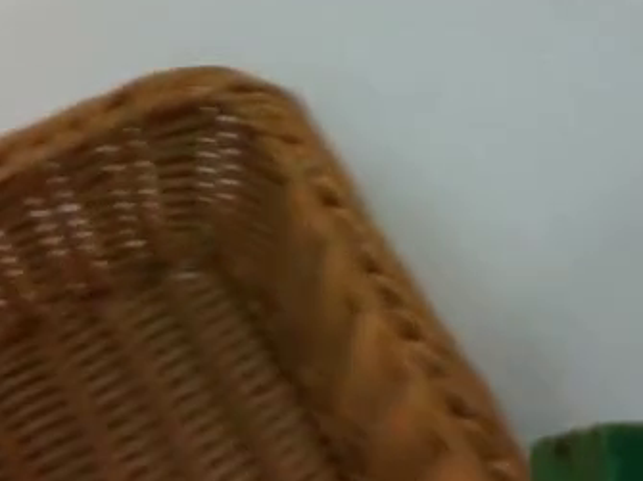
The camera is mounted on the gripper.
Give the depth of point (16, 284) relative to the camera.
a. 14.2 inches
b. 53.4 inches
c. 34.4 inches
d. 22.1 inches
a. 14.2 inches

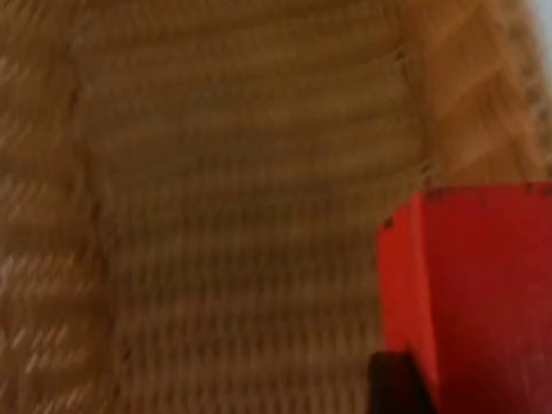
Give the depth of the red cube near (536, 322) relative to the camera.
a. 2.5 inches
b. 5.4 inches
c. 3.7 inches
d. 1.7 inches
c. 3.7 inches

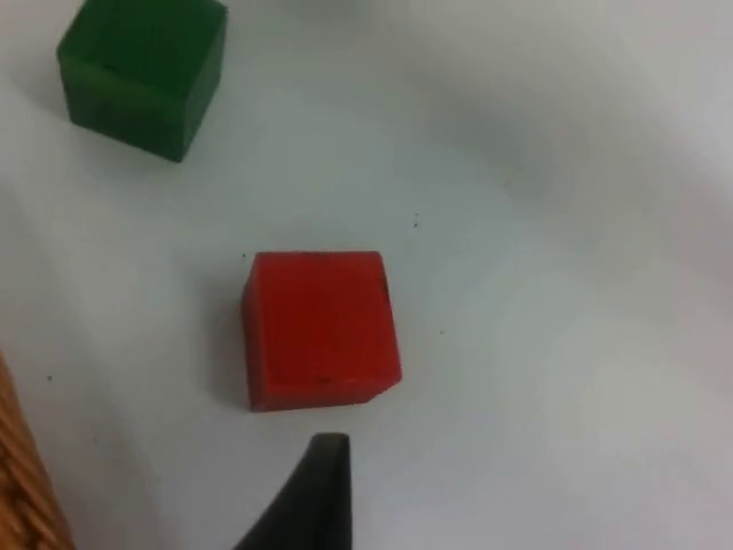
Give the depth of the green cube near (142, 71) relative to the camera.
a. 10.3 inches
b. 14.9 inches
a. 10.3 inches

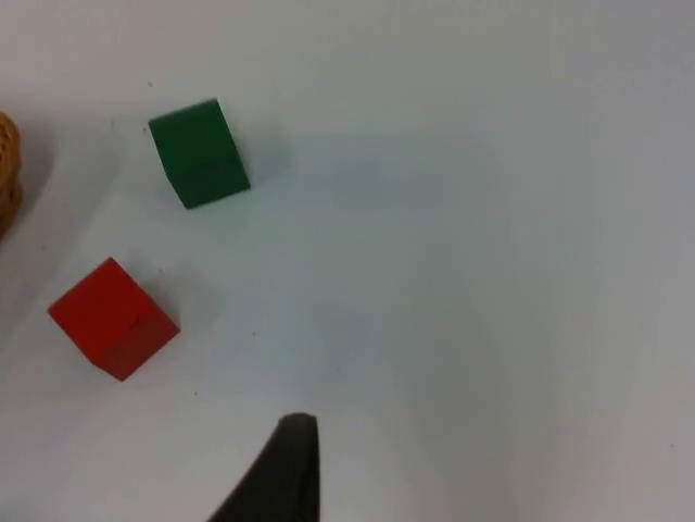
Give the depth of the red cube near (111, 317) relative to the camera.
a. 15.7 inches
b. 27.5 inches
a. 15.7 inches

